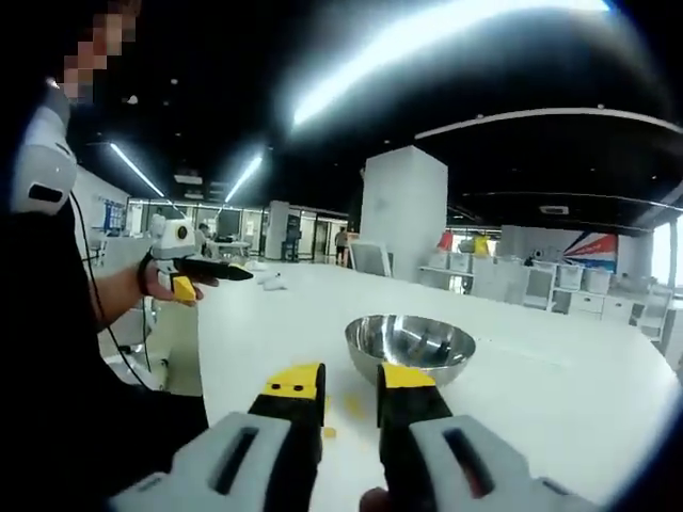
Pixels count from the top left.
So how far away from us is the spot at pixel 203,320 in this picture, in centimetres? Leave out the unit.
45.4
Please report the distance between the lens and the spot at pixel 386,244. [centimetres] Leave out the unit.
339.8
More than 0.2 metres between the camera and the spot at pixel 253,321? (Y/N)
Y
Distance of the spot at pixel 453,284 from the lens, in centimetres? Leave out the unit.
270.0
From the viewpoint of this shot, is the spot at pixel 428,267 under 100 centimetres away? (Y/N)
N
